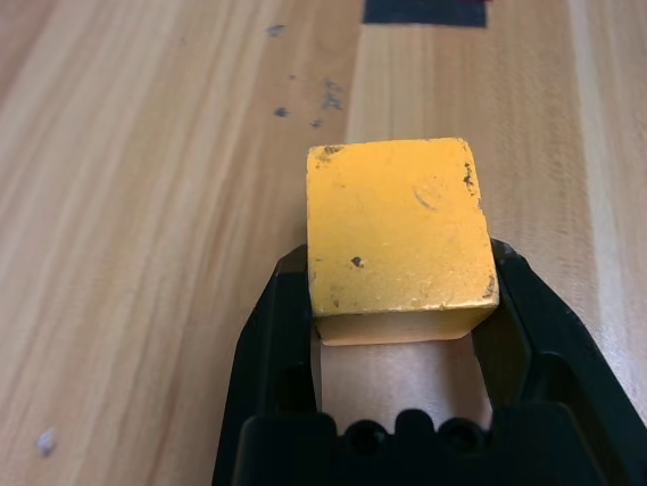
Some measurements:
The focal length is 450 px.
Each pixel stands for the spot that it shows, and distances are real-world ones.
Between pixel (x=608, y=329) and pixel (x=72, y=225), how far is it? Answer: 0.178 m.
does pixel (x=3, y=477) sit further than 0.1 m away from the lens Answer: Yes.
From where this photo was taken, how far away is pixel (x=608, y=329)? Answer: 0.128 m.
Looking at this photo, what's the depth of pixel (x=631, y=312)? Answer: 0.129 m.
Is pixel (x=28, y=427) in front of pixel (x=313, y=282), as seen from the camera? Answer: No.
which one closer to camera, pixel (x=72, y=225) or pixel (x=364, y=340)? Answer: Pixel (x=364, y=340).
